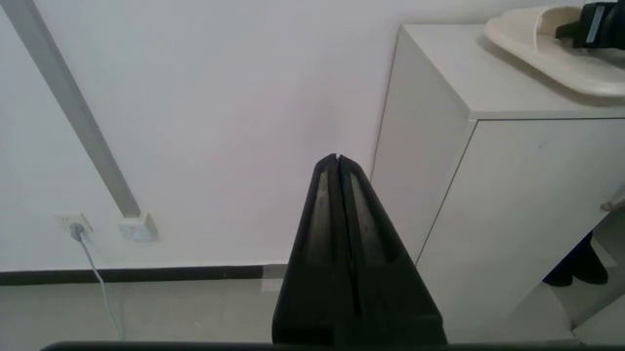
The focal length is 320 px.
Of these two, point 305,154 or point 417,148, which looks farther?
point 305,154

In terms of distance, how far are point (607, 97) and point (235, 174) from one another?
59.3 centimetres

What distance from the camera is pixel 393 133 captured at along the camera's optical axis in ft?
1.79

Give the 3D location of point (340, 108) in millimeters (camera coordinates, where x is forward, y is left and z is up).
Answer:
(590, -53, 132)

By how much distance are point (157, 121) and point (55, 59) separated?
16.9cm

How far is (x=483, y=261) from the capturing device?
0.47 meters

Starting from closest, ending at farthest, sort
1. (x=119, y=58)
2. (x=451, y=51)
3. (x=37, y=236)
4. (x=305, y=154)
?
(x=451, y=51) → (x=119, y=58) → (x=305, y=154) → (x=37, y=236)

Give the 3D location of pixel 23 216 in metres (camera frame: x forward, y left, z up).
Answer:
(0.752, 0.683, -0.088)

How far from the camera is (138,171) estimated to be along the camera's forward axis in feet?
2.19

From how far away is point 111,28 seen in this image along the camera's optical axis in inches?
18.88

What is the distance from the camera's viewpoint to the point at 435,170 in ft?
1.26

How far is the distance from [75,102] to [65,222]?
0.38 metres

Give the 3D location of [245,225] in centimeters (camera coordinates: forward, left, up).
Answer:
(80.7, 16.7, -11.6)

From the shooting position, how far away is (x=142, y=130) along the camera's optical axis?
1.970 feet

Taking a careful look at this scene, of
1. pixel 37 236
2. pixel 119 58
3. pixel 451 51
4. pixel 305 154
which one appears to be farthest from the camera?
pixel 37 236

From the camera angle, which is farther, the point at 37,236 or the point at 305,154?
the point at 37,236

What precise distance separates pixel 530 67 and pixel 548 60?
0.03 m

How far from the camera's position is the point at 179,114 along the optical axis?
58.2cm

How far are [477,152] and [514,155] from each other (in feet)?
0.13

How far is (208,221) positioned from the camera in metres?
0.79

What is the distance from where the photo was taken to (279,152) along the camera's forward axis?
65.3 cm

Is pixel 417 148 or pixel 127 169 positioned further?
pixel 127 169

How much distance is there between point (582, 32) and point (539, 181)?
0.16 meters
